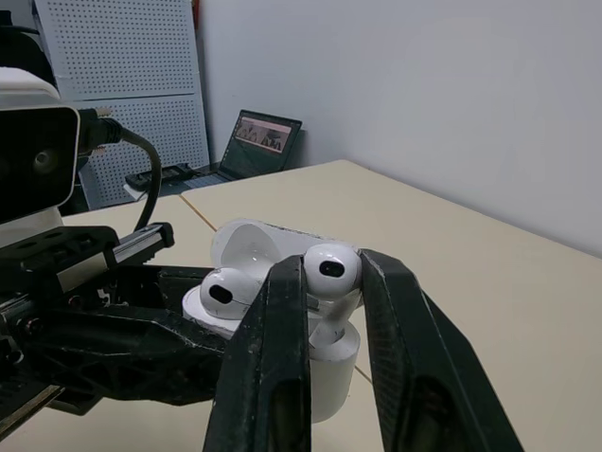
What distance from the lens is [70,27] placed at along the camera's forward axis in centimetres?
95.8

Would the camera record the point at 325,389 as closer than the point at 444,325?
No

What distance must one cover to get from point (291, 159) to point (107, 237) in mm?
857

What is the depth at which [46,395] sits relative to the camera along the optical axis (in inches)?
4.34

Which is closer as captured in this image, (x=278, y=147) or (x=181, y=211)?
(x=181, y=211)

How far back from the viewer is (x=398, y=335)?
6.5cm

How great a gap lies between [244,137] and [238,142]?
29 mm

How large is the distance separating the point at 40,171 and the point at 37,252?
2.8 centimetres

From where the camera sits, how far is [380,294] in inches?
3.08

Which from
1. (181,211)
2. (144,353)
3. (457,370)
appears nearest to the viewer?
(457,370)

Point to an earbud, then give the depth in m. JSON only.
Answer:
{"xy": [330, 272], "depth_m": 0.093}

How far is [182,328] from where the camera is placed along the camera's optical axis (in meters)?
0.10

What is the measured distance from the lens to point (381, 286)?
0.08m

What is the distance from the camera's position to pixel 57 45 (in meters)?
0.96

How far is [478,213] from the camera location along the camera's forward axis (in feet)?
2.04

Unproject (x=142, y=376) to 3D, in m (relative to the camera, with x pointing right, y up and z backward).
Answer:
(-0.039, -0.037, -0.091)

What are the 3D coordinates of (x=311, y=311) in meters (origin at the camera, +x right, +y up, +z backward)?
(0.003, -0.023, -0.100)

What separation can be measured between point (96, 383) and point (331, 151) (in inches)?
32.81
